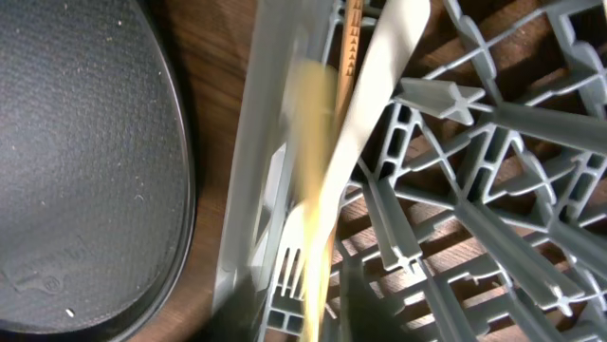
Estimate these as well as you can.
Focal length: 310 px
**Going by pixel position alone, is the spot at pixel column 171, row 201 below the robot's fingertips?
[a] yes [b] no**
[b] no

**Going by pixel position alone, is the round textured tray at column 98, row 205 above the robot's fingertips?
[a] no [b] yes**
[b] yes

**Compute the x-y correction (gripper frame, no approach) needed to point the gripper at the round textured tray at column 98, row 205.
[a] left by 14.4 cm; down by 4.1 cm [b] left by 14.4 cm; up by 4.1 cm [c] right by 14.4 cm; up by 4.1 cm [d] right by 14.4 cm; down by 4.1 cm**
[a] left by 14.4 cm; down by 4.1 cm

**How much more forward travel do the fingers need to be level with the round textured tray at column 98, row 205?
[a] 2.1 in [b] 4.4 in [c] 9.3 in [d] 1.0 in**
[b] 4.4 in

